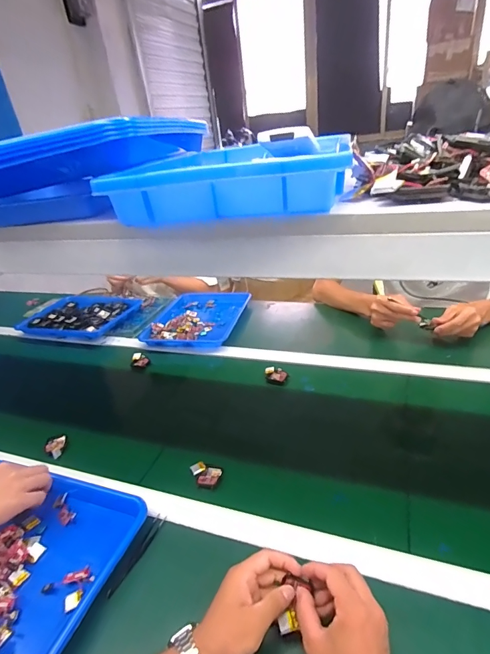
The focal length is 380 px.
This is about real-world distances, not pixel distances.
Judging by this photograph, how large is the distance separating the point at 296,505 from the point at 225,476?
117 millimetres

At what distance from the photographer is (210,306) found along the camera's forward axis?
1166 mm

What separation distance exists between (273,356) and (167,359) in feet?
0.833

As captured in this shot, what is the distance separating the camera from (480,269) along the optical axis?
0.290 metres

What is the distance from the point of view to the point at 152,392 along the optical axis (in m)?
1.867

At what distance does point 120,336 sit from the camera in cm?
108.3

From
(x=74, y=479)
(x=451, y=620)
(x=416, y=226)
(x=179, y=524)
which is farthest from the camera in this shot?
(x=74, y=479)

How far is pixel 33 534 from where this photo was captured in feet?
1.732

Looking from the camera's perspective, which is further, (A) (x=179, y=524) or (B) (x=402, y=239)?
(A) (x=179, y=524)

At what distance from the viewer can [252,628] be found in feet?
1.182

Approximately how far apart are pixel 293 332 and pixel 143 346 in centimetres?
40.9

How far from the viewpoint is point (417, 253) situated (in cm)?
30.1

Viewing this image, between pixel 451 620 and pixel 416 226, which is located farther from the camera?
pixel 451 620

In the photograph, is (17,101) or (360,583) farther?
(17,101)

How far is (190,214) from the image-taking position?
0.337 metres

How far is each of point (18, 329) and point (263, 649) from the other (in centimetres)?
105.6

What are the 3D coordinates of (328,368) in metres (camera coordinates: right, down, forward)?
(0.182, 0.090, 0.825)

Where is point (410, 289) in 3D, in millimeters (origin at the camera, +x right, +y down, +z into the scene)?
(461, -103, 1066)

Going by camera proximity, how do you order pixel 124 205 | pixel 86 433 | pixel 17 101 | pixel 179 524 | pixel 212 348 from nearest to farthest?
pixel 124 205 → pixel 179 524 → pixel 86 433 → pixel 212 348 → pixel 17 101

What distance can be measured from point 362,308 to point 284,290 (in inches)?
61.80

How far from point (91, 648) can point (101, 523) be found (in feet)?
0.460

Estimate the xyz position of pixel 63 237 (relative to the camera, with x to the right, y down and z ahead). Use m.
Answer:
(-0.191, -0.094, 0.407)

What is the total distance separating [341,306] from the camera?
103.3cm
